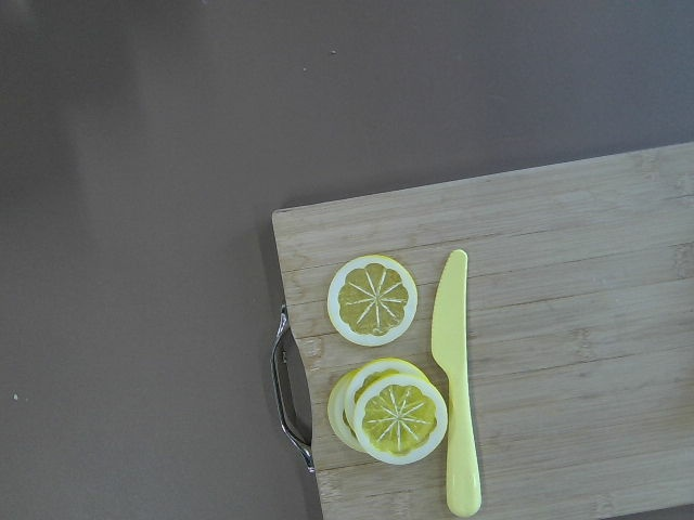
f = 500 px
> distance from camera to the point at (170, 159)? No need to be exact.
34 cm
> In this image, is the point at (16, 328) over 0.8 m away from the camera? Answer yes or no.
no
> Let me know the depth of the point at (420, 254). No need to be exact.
33 cm
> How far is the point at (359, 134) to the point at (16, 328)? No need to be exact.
27 cm
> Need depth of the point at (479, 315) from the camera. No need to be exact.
33 cm
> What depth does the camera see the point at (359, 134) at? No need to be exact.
34 cm
